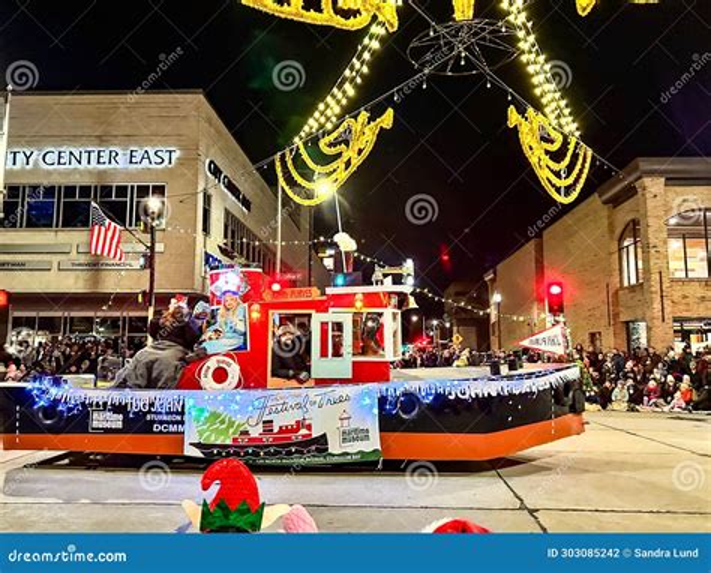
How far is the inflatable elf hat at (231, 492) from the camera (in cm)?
247.1
